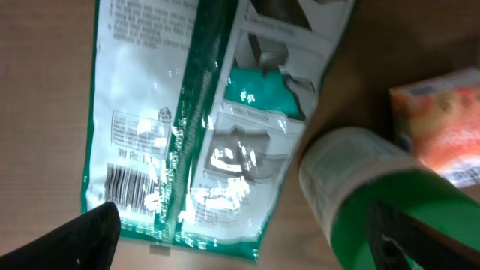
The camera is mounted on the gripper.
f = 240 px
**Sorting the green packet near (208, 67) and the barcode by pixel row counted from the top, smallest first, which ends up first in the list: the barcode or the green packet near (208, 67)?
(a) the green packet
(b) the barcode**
(a) the green packet

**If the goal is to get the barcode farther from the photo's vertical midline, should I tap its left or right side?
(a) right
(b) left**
(a) right

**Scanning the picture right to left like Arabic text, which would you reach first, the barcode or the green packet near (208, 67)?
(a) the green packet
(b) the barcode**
(a) the green packet

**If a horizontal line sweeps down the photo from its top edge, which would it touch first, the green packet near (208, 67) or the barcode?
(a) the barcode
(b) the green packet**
(b) the green packet

